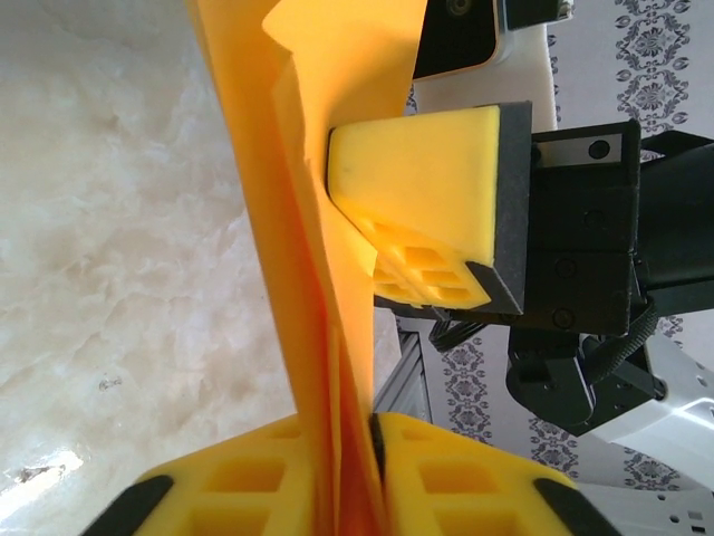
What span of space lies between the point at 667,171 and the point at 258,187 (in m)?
0.185

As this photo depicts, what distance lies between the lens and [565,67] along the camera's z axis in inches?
21.47

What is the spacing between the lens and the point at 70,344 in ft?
0.765

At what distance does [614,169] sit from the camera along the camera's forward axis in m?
0.133

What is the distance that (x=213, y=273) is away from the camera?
0.331m

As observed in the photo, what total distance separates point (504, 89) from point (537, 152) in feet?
0.090

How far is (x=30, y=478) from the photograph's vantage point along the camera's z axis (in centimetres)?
21.3

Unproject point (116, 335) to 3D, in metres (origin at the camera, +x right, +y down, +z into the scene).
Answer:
(-0.138, 0.038, 0.257)

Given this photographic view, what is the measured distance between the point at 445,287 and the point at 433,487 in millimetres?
52

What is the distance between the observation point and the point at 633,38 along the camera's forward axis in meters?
0.509

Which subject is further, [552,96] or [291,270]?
[552,96]

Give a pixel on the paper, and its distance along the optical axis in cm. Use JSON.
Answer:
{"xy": [296, 212], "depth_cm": 7.6}

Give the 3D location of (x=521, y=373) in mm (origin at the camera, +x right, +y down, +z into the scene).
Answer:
(91, 54, 231)

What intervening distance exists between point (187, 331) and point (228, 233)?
0.084 meters

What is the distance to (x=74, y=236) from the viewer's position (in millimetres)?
237

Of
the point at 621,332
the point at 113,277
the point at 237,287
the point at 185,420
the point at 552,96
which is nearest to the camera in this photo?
the point at 621,332

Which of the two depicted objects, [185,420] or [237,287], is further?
[237,287]

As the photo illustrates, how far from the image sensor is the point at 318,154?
0.271ft
